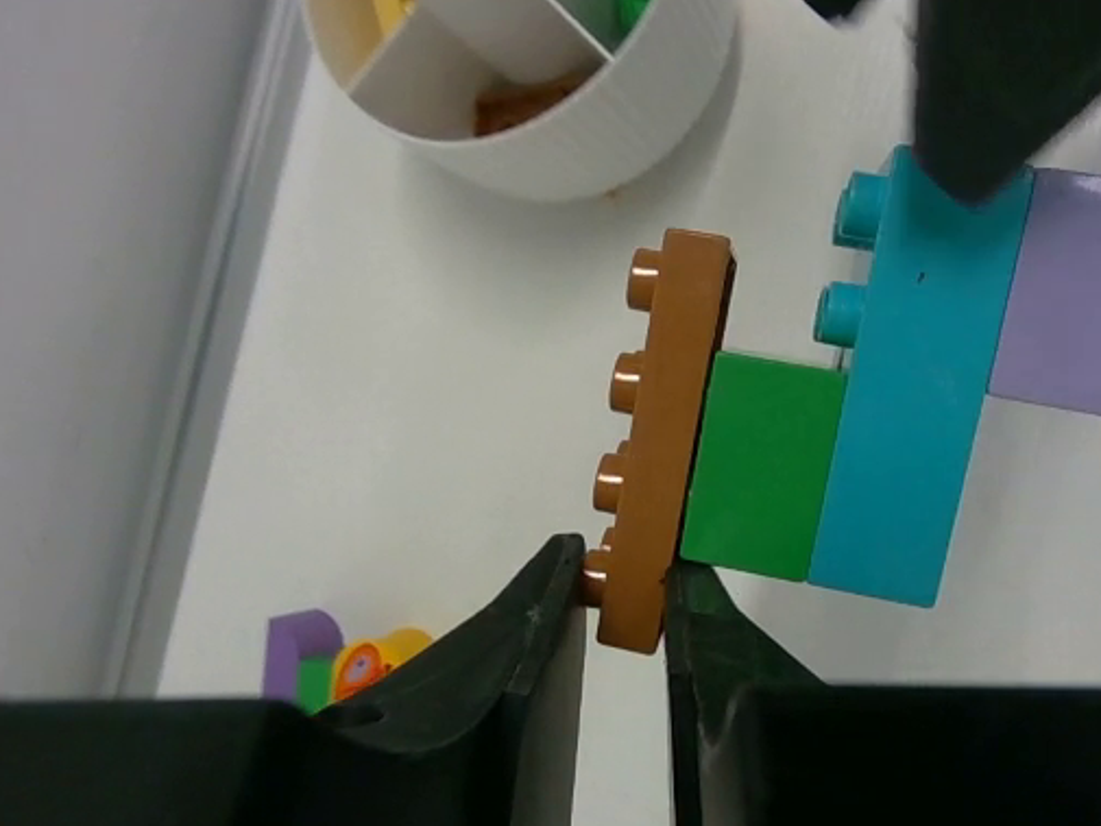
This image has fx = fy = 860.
1. To put the teal brick located at column 912, row 413 at the image centre by turning the camera, should the camera turn left or right?
A. right B. left
A.
2. If the box drawn around the purple brick located at column 1082, row 293 is expanded until it covers the green brick located at column 764, row 467 too, which vertical edge of the box stays where it was, the right or left one?
A. right B. left
A.
